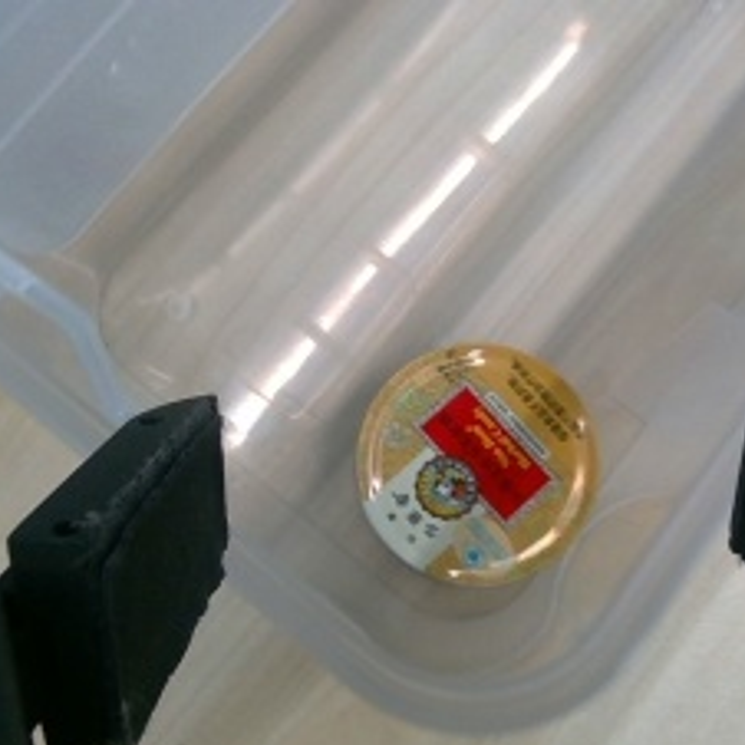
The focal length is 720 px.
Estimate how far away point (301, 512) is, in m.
0.229
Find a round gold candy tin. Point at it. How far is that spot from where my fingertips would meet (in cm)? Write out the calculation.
Where the fingertips would meet: at (479, 443), depth ≈ 11.4 cm
Round gold candy tin: at (479, 453), depth ≈ 20.6 cm
Forward = object depth - fingertip depth = 20.6 - 11.4 = 9.2 cm
Right of the fingertips ≈ 0.8 cm
Down from the fingertips ≈ 0.9 cm
Distance = √(forward² + right² + down²) = √(9.2² + 0.8² + 0.9²) = 9.3 cm
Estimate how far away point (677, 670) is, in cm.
21.7
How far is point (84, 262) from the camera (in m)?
0.249
